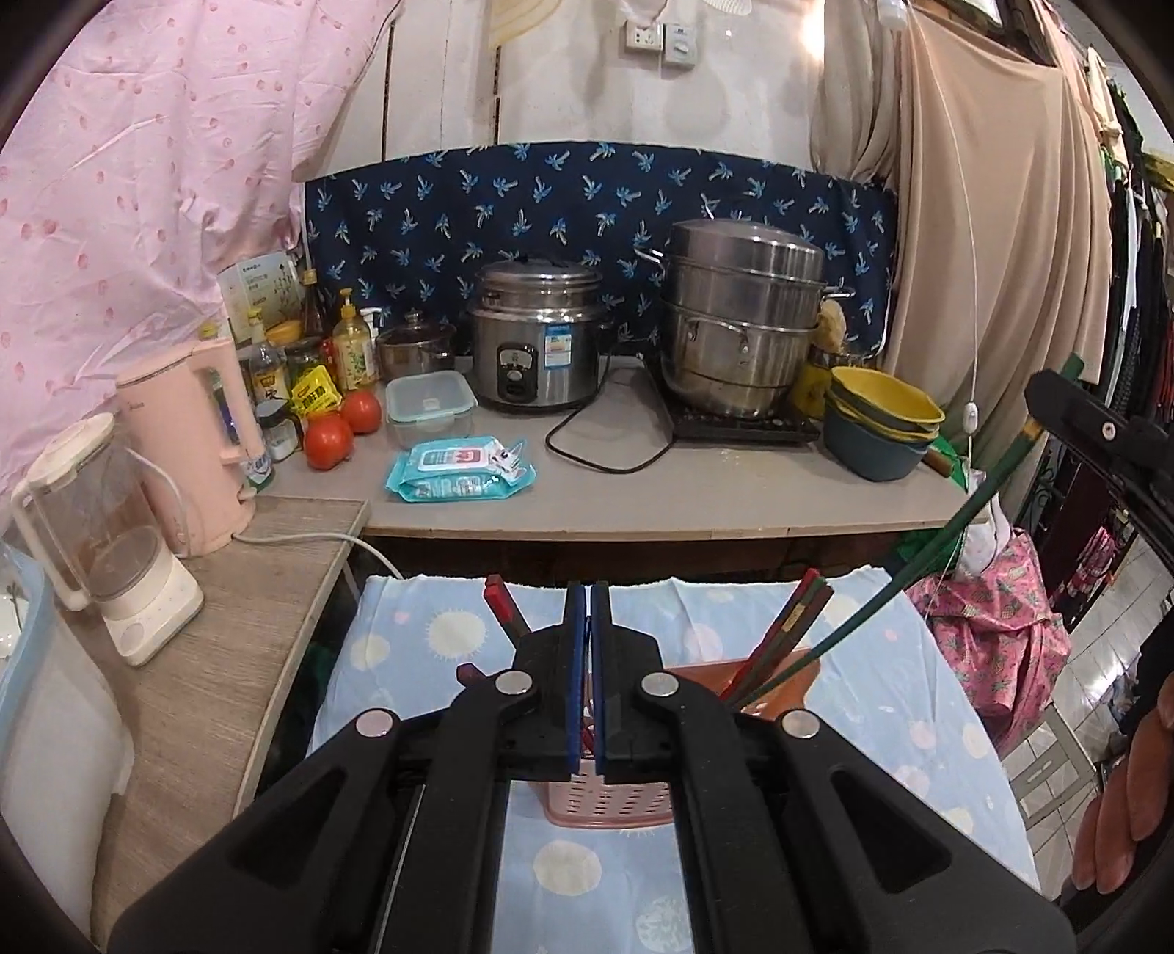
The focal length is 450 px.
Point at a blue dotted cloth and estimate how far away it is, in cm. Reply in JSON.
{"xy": [915, 713], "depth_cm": 33.9}
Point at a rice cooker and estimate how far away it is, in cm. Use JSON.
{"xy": [540, 319], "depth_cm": 70.5}
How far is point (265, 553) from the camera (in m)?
0.431
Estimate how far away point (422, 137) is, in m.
0.803
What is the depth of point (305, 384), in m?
0.728
